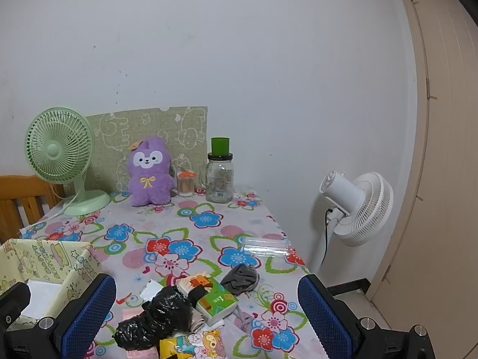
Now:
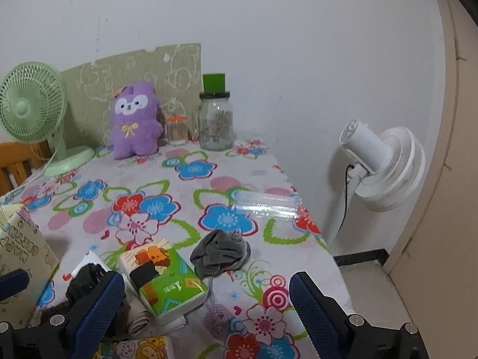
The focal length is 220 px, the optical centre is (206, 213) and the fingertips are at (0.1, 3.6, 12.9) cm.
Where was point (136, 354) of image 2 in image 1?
[202, 340]
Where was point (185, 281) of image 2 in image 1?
[224, 295]
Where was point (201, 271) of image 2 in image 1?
[229, 291]
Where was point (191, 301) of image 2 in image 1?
[229, 307]
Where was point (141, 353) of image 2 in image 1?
[205, 339]
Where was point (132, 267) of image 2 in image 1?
[190, 289]
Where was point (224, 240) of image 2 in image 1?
[246, 270]
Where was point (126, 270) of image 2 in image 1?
[185, 291]
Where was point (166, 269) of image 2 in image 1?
[211, 289]
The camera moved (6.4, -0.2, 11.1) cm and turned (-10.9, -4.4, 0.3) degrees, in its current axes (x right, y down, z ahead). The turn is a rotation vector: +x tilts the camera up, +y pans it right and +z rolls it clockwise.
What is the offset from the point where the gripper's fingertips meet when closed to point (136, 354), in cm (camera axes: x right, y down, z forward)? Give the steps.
Same point in image 1: (202, 340)
Lens distortion: too large to triangulate
Depth by eye ≈ 12.8 cm
Right of the camera ≈ -5.0 cm
Down from the camera ≈ 10.0 cm
From the fingertips = (right, down, depth) - fingertips = (-5.0, 10.0, 12.8) - (0.1, 3.6, 12.9) = (-5.1, 6.4, -0.1) cm
Is that point where the fingertips would close? no
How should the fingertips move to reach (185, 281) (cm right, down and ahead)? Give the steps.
Same point in image 1: (224, 295)
Lens distortion: small
With the camera's turn undone = (224, 295) rotated by (10.9, 4.4, -0.3) degrees = (240, 250)
Disparity in x = 240 - 185 = 55 px
Pixels from centre = 240 - 206 = 34 px
Depth = (focal length · move right - pixels from centre · move ahead) / disparity = (220 · 6.4 - 34 · 11.1) / 55 = (1408 - 377.4) / 55 = 1030.6 / 55 = 18.7 cm
Right of the camera ≈ -1.8 cm
Down from the camera ≈ 6.0 cm
From the fingertips = (right, down, depth) - fingertips = (-1.8, 6.0, 18.7) - (0.1, 3.6, 12.9) = (-1.9, 2.4, 5.8) cm
Is that point where the fingertips would close? no
